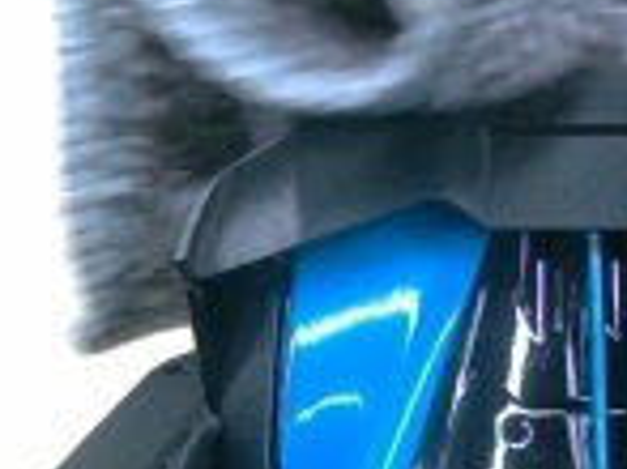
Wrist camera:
Input: The spot at pixel <577, 424> closer than 4 inches to the lens?
Output: yep
Input: Can you tell how far the spot at pixel <599, 266> is from the camera? I need it in inches. Roughly is fine. Just the number.
Output: 3
Input: What's the distance to the spot at pixel <411, 95> from the camera position? I need it in inches. Roughly is fine. Just the number.
Output: 3
